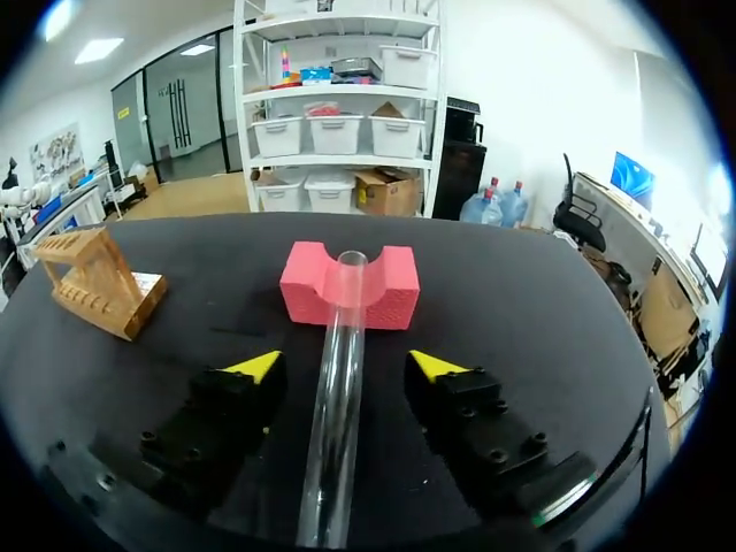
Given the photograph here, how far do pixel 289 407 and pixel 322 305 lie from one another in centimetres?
6.4

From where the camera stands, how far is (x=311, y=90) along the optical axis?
103.3cm

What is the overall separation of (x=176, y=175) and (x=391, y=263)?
4.386m

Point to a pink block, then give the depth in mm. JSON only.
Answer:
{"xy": [305, 285], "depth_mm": 138}

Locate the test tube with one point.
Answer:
[342, 381]

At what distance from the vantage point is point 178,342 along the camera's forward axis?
0.449ft

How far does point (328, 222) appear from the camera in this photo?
0.272 meters

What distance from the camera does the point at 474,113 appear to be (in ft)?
4.233

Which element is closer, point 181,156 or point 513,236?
point 513,236

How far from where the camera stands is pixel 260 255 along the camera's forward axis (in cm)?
22.0

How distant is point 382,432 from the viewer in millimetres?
103

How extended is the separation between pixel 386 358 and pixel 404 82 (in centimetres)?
132.8

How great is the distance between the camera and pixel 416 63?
0.873 metres

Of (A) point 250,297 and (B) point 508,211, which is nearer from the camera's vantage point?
(A) point 250,297

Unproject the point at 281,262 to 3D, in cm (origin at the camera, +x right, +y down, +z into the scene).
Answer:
(-6.4, -0.4, 21.2)

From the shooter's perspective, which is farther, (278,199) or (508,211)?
(508,211)

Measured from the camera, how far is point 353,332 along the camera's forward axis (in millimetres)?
114

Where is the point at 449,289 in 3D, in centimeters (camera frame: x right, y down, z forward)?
(8.0, 1.8, 19.0)

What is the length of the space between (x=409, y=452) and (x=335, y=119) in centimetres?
134.7
